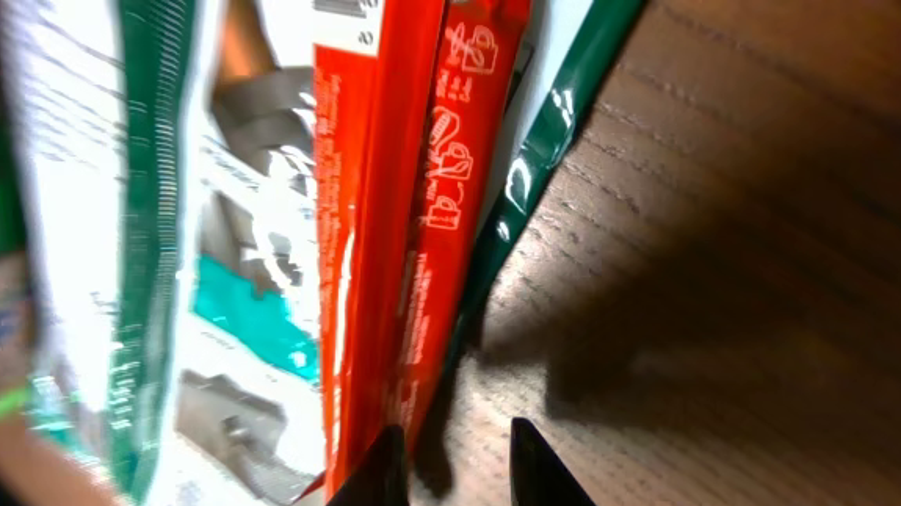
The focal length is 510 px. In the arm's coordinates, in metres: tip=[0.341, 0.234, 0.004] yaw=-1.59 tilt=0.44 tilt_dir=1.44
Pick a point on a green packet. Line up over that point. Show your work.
Green packet: pixel (539, 122)
Spot straight below the gripper: (477, 419)
Offset right in the picture ≈ 0.011 m
Offset up in the picture ≈ 0.061 m
Picture right, in the arm's axes = (cos(yaw), sin(yaw)) = (cos(-1.59), sin(-1.59)) = (-0.019, -1.000)
Picture up, in the arm's axes = (-sin(yaw), cos(yaw)) = (1.000, -0.019)
Move = offset right × picture right + offset up × picture up = 0.011 × (-0.019, -1.000) + 0.061 × (1.000, -0.019) = (0.061, -0.012) m
Goal = tip + move = (0.341, 0.234) + (0.061, -0.012) = (0.402, 0.222) m
Length of the move = √(0.061² + (-0.012)²) = 0.062 m
Lined up already (within 0.02 m)? 0.062 ≥ 0.02, so no
